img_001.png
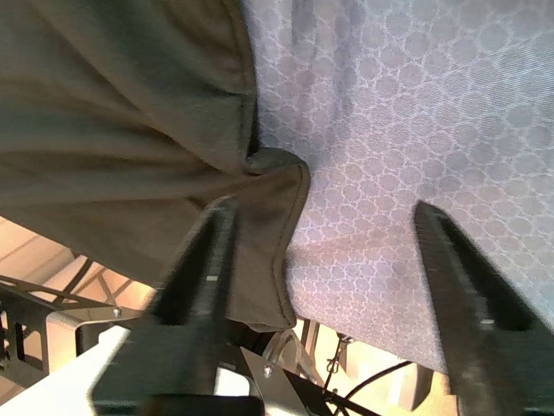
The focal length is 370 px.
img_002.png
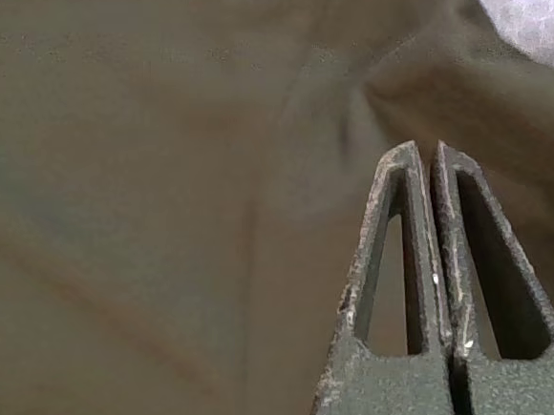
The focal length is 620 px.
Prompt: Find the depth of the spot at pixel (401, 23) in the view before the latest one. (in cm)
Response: 10.5 centimeters.

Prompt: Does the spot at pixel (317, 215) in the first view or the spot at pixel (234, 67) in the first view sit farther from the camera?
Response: The spot at pixel (317, 215) in the first view.

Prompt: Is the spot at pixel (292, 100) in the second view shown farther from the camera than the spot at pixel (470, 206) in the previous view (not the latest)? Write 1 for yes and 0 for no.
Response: 1

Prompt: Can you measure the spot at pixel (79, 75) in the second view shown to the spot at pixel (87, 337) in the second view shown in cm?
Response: 7.8 centimeters.

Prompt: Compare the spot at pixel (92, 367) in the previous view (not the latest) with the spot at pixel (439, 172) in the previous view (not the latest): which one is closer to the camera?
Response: The spot at pixel (439, 172) in the previous view (not the latest).

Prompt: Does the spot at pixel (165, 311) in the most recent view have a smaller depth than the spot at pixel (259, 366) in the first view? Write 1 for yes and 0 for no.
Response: 1

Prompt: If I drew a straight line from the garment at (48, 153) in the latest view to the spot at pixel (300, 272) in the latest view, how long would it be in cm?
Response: 8.2 centimeters.

